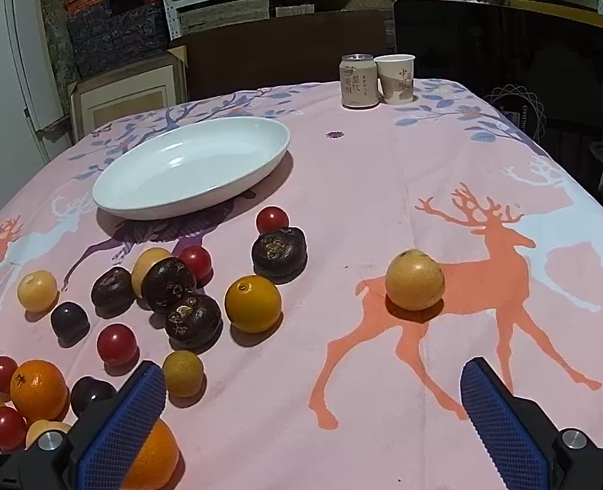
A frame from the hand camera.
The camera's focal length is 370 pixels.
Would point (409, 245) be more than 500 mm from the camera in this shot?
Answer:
No
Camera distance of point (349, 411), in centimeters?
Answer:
18.6 cm
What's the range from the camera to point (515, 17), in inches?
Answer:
41.3 in
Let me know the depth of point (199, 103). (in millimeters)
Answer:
757 mm
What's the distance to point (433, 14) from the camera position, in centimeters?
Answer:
111.2 cm
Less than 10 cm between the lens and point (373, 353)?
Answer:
No
